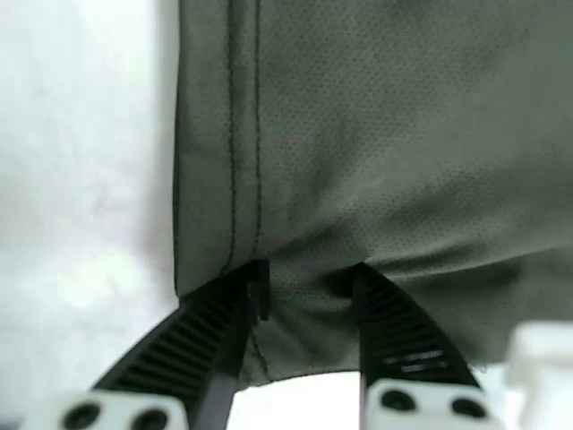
how much deeper in the frame is the bare white table seen at [81, 178] than the dark shirt seen at [384, 134]
No need to be exact.
about 22 millimeters

what is distance of pixel [195, 21] to the camera
No need to be exact.
about 108 millimeters

Can you tell how far pixel [21, 36] is from the camera? No need to be exact.
about 113 millimeters

Report the depth value at pixel [320, 33]. No need to be exact.
about 105 millimeters

what depth is pixel [325, 135] at
No need to be exact.
about 106 millimeters

Distance from camera: which is greater, pixel [343, 60] or pixel [40, 205]?
pixel [40, 205]

